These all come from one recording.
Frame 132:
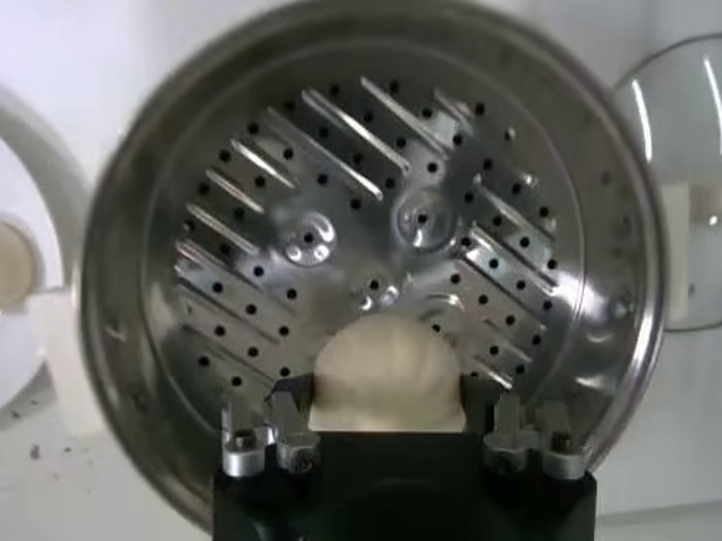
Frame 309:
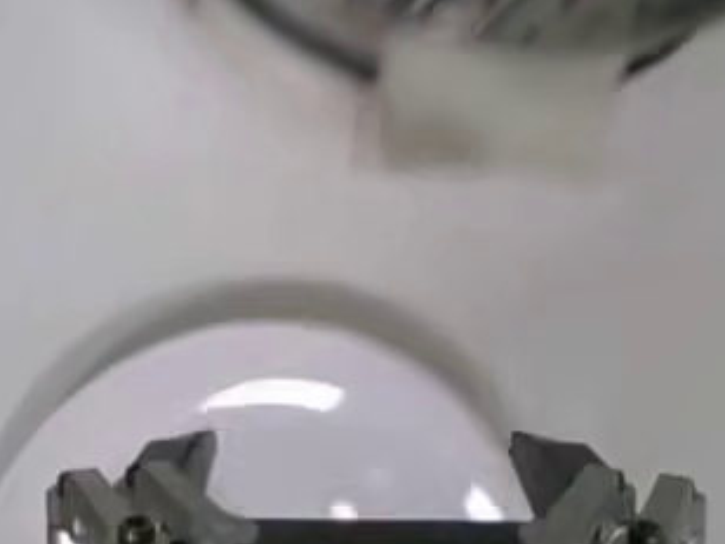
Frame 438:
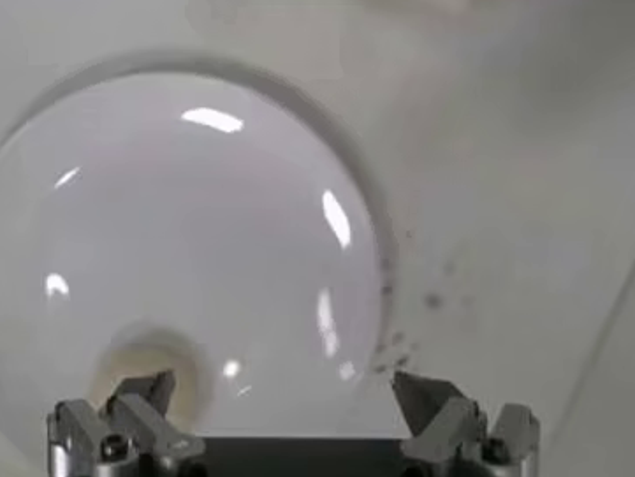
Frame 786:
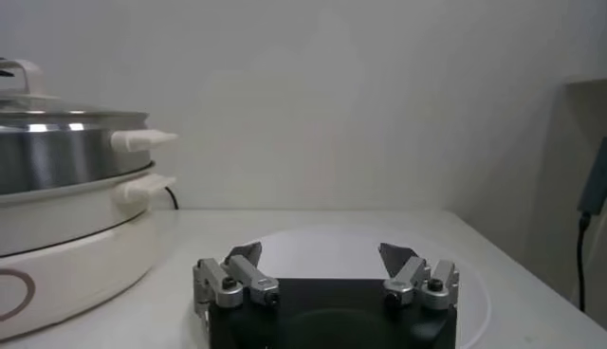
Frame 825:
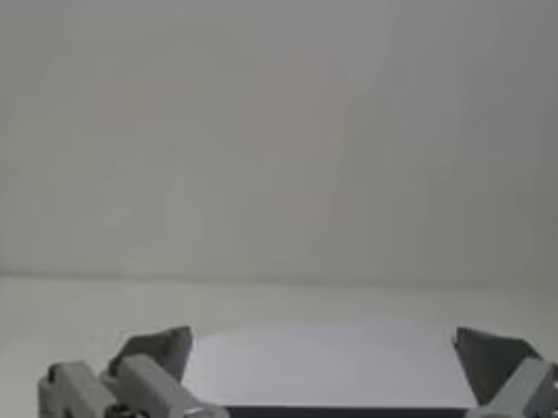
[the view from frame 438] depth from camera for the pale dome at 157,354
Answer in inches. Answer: 17.0
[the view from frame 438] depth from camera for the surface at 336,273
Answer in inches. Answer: 17.7
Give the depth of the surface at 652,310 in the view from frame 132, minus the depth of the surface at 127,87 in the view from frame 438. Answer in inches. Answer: -5.6
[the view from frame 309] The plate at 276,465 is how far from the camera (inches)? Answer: 17.1
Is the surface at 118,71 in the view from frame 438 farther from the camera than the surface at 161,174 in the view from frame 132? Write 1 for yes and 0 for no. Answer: 1
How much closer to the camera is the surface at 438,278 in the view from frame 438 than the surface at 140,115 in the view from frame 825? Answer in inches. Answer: 8.3
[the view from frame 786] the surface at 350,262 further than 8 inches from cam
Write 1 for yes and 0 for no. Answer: 1
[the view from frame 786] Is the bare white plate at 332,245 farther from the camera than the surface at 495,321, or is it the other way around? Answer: bare white plate at 332,245
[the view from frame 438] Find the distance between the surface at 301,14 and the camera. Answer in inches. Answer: 17.5
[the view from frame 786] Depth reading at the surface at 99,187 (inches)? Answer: 13.3
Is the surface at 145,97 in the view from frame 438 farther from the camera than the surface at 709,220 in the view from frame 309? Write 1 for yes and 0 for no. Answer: 0
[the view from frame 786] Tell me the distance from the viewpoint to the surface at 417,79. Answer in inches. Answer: 25.9
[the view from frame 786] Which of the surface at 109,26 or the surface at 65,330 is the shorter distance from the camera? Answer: surface at 65,330
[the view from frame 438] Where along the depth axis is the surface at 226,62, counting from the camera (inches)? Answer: 17.2
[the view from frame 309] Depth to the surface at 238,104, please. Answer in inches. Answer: 17.5
